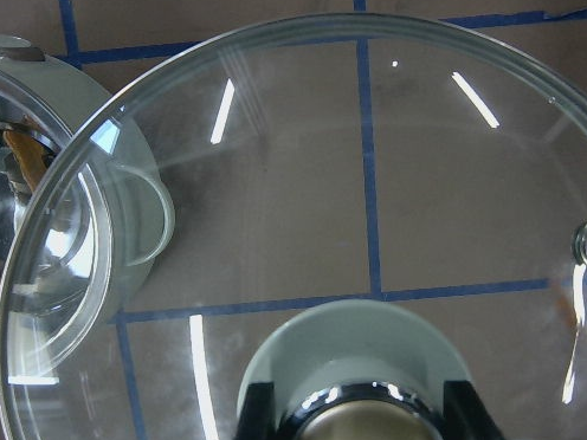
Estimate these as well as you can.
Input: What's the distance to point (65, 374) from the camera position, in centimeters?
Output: 21.8 centimeters.
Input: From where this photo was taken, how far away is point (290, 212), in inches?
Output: 19.4 inches.
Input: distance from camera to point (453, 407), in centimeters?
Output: 14.2 centimeters.
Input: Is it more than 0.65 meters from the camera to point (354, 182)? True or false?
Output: False.
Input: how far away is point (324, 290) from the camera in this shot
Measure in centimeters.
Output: 51.4 centimeters.
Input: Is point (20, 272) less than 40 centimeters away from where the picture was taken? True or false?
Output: True.
